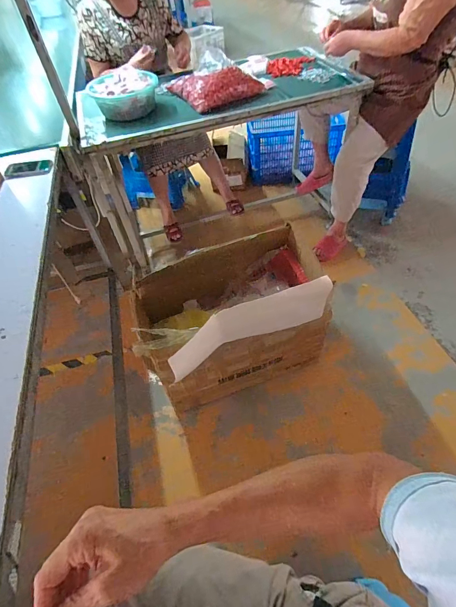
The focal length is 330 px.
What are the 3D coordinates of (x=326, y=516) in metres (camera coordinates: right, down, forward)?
(0.096, 0.209, 0.320)

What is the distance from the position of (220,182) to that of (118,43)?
84.0 cm

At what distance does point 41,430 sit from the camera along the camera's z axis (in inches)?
45.64

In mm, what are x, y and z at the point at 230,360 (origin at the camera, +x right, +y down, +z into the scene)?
(10, 195, 1123)

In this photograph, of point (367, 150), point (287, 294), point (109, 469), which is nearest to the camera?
point (287, 294)

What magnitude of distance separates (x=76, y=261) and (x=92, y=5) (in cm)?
119.9

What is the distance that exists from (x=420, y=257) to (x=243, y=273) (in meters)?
1.10

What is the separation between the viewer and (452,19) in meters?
1.29

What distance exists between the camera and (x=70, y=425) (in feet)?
4.08

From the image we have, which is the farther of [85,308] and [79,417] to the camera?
[85,308]

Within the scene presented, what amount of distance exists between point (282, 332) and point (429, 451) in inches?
27.41

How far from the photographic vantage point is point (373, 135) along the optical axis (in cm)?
155.0

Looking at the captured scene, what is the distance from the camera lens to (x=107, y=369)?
1.52 m

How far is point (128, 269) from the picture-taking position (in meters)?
1.85

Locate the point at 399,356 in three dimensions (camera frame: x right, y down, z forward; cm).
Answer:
(73.6, 22.8, 140.6)

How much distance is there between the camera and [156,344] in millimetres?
917

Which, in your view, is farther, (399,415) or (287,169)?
(287,169)

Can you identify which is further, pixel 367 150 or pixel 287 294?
pixel 367 150

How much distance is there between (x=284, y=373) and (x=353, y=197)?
96.7 centimetres

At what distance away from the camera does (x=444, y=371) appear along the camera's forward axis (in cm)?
130.8

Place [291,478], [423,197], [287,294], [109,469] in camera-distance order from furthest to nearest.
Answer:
[423,197] > [109,469] > [287,294] > [291,478]

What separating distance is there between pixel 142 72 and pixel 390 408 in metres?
1.73

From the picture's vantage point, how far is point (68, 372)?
5.302ft
